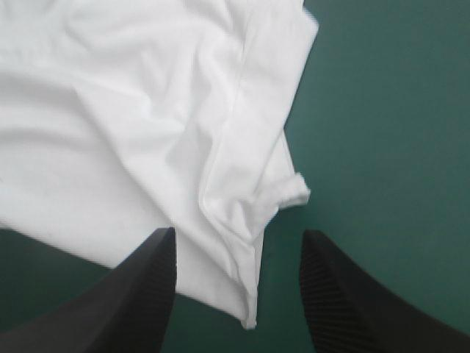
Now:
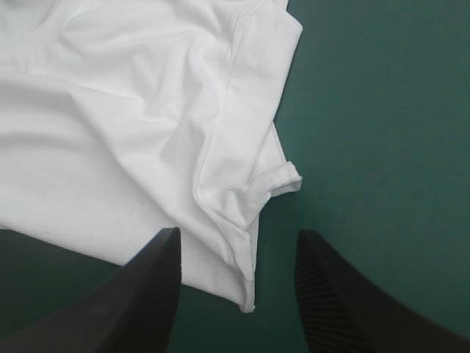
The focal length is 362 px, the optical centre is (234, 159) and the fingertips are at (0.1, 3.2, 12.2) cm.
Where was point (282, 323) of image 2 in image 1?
[283, 342]
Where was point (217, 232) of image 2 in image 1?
[222, 244]
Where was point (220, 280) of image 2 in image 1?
[222, 294]
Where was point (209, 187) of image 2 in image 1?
[215, 196]
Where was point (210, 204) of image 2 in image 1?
[216, 214]
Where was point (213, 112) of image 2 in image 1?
[222, 116]
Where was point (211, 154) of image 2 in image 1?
[218, 162]
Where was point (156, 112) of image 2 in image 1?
[163, 114]
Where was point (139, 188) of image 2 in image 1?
[143, 193]
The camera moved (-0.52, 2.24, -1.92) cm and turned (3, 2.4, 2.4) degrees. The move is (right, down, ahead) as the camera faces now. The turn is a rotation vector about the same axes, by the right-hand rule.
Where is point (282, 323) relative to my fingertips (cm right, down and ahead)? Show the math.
In image 1: (283, 342)
Lens distortion: small
Without the rotation = (283, 342) rotated by (-3, -2.4, -2.4) degrees = (277, 363)
Disparity in y = 363 − 323 = 40 px
Pixels from centre = 363 − 159 = 204 px
Depth = (focal length × move down − pixels from centre × move ahead) / disparity = (362 × 2.24 − 204 × (-1.92)) / 40 = (810.88 − (-391.68)) / 40 = 1202.56 / 40 = 30.1 cm
Right of the camera = (x − centre x) × depth / focal length = (282 − 234) × 30.1 / 362 = 4.0 cm
Down from the camera = (y − centre y) × depth / focal length = (323 − 159) × 30.1 / 362 = 13.6 cm
Offset = (right, down, depth) − fingertips = (4.0, 13.6, 30.1) − (0.1, 3.2, 12.2) = (3.9, 10.4, 17.9) cm
Between the fingers? no
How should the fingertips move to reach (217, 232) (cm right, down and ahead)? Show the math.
In image 1: (222, 244)
Lens distortion: small
Without the rotation = (222, 244) rotated by (-3, -2.4, -2.4) degrees = (211, 265)
Disparity in y = 265 − 232 = 33 px
Pixels from centre = 265 − 159 = 106 px
Depth = (focal length × move down − pixels from centre × move ahead) / disparity = (362 × 2.24 − 106 × (-1.92)) / 33 = (810.88 − (-203.52)) / 33 = 1014.4 / 33 = 30.7 cm
Right of the camera = (x − centre x) × depth / focal length = (217 − 234) × 30.7 / 362 = -1.4 cm
Down from the camera = (y − centre y) × depth / focal length = (232 − 159) × 30.7 / 362 = 6.2 cm
Offset = (right, down, depth) − fingertips = (-1.4, 6.2, 30.7) − (0.1, 3.2, 12.2) = (-1.5, 3.0, 18.5) cm
Between the fingers? no
